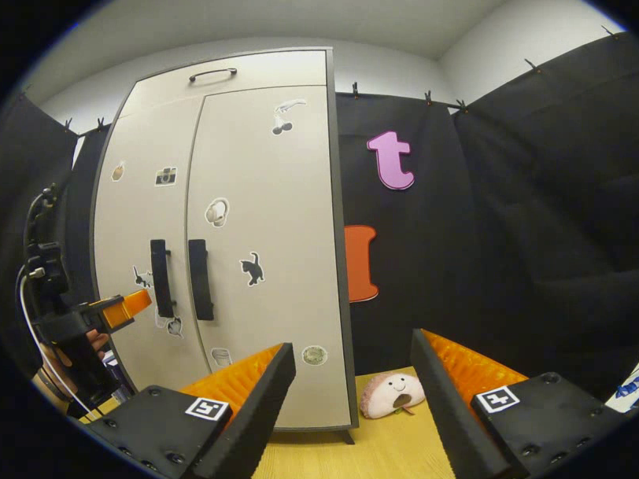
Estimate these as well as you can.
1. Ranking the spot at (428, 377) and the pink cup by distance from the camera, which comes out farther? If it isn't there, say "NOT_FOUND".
NOT_FOUND
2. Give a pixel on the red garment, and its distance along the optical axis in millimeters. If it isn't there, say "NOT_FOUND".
NOT_FOUND
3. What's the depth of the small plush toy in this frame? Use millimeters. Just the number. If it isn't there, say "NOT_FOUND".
639
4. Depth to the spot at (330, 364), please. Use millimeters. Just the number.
413
